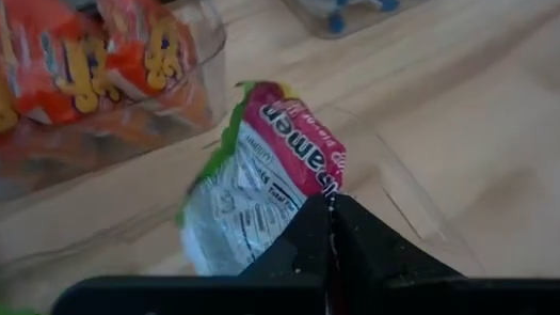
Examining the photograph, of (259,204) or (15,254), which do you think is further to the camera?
(15,254)

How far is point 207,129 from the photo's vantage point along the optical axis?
0.353m

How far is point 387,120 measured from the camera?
367 mm

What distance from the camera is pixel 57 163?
0.985ft

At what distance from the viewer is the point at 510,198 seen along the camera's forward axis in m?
0.334

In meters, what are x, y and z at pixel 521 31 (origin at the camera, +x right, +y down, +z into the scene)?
(0.321, -0.167, 0.433)

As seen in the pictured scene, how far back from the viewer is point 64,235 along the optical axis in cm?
30.6

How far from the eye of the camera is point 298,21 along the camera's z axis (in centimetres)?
42.1

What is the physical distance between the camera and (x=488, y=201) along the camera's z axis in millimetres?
332

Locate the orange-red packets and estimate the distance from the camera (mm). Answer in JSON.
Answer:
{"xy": [52, 51], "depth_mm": 262}

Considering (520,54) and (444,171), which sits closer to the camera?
(444,171)

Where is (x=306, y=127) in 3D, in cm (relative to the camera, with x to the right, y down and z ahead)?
(0.9, -1.0, 11.8)

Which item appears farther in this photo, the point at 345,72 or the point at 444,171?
the point at 345,72

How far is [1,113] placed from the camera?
0.787 ft

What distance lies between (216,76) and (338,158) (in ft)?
0.974

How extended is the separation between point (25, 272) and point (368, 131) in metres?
0.331

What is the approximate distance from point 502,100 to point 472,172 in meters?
0.109

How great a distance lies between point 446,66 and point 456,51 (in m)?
0.030

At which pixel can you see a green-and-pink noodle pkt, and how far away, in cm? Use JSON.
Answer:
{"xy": [260, 178], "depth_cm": 12.5}
